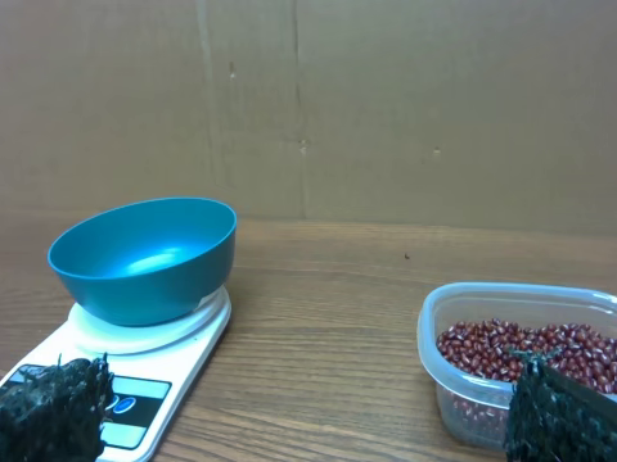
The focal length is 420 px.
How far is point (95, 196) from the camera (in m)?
0.731
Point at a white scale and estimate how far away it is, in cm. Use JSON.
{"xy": [157, 353], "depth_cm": 35.0}
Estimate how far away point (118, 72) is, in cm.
63.1
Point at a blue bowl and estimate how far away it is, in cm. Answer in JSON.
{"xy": [140, 261], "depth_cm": 44.9}
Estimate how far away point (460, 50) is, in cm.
51.5
